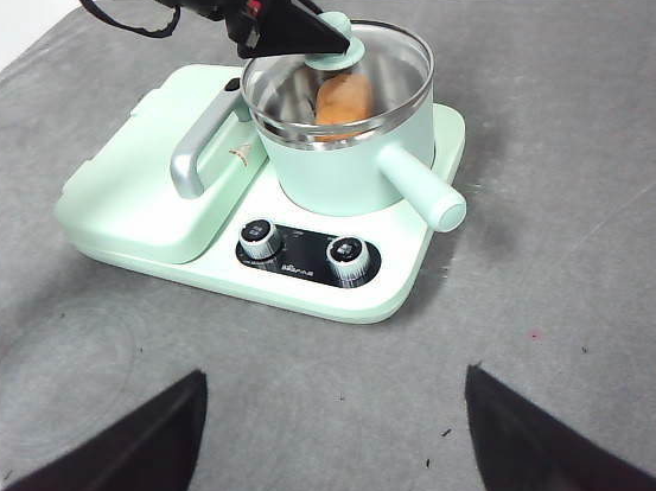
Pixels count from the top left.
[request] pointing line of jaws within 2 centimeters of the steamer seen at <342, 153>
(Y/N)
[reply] Y
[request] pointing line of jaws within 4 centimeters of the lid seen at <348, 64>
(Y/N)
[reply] N
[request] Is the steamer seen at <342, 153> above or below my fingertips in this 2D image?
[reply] above
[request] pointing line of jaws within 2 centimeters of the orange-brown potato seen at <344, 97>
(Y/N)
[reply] N
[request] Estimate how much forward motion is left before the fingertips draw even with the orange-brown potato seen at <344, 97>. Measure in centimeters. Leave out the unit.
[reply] 35.7
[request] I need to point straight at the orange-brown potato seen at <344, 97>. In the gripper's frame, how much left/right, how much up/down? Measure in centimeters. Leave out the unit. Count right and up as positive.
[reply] 0.9, 3.6
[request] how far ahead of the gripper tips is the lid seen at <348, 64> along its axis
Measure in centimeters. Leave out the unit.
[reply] 35.2
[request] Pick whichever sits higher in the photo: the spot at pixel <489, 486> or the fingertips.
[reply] the fingertips
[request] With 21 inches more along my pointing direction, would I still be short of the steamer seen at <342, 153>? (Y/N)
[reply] N
